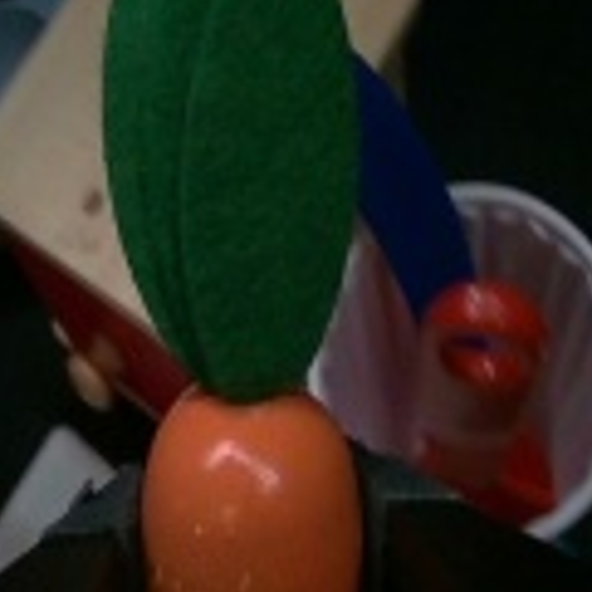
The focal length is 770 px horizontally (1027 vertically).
- For this image, determine the depth of point <560, 36>.
A. 172.2 cm
B. 42.7 cm
C. 85.7 cm
- B
- Determine the distance from point <560, 36> to point <212, 105>.
A. 37.1 cm
B. 26.1 cm
- A
- What distance is point <560, 462> from the camera at?
A. 25.0 cm
B. 17.0 cm
C. 36.7 cm
- A
- depth of point <212, 105>
A. 4.9 cm
B. 9.5 cm
- B
